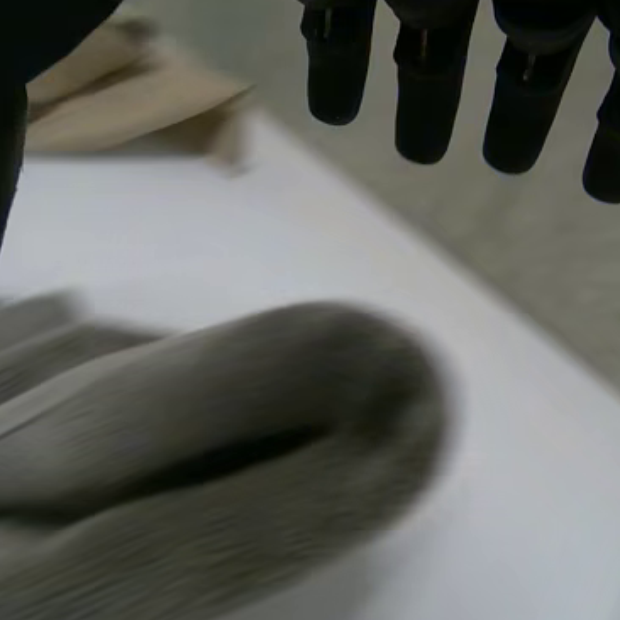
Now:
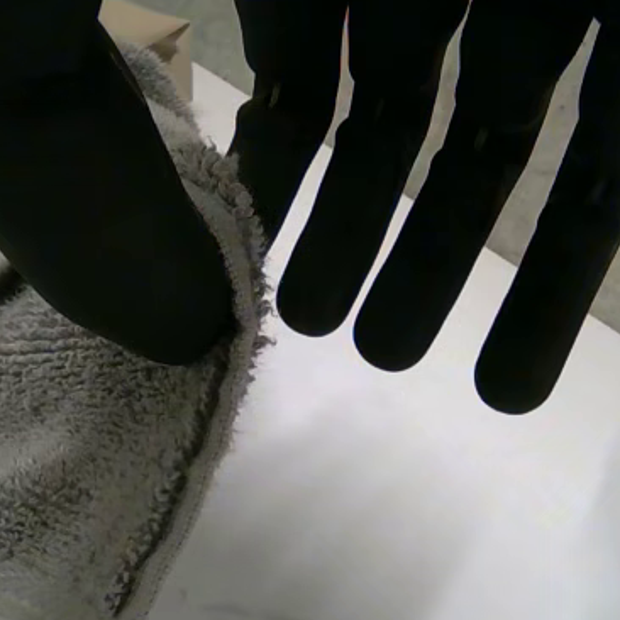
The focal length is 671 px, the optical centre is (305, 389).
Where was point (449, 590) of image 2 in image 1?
out of view
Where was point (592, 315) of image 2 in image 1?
out of view
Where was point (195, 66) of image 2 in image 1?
[251, 112]
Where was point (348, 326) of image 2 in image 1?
hidden
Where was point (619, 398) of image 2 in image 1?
out of view
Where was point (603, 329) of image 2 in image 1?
out of view
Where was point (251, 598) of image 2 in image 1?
out of view
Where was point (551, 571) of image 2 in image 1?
out of view
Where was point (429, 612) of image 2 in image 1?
out of view
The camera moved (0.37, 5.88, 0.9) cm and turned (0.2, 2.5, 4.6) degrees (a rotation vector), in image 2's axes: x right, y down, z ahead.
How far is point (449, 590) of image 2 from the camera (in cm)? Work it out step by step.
Same point in image 1: out of view, so can't triangulate
Depth by eye ≈ 27.1 cm
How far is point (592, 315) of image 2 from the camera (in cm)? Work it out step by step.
Same point in image 1: out of view, so can't triangulate
Depth by eye ≈ 62.3 cm
